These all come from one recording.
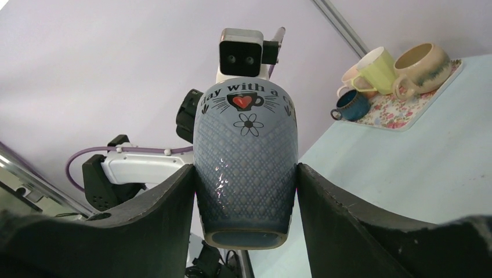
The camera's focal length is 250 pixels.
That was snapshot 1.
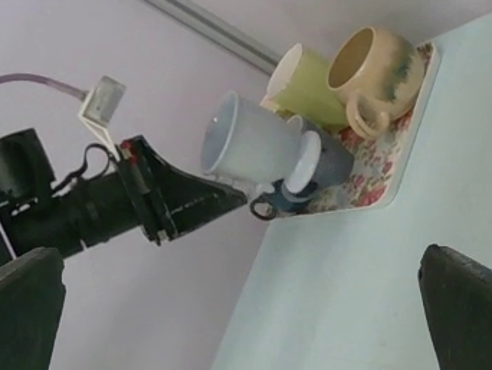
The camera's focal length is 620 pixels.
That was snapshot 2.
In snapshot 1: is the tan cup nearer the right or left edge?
Right

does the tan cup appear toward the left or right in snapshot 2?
Right

